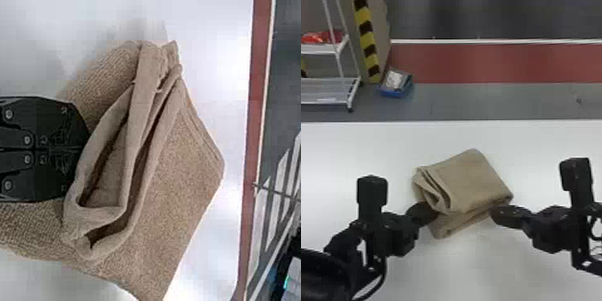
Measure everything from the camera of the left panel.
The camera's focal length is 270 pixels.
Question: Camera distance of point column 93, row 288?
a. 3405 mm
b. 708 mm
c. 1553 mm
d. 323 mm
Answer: d

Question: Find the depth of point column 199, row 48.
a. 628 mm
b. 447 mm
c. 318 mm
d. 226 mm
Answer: c

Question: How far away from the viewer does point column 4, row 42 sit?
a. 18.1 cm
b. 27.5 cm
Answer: a

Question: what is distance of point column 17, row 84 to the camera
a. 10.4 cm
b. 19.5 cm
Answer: b

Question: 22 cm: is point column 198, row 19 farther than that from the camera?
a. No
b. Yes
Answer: b

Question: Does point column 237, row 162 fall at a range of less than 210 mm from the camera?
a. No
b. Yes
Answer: a

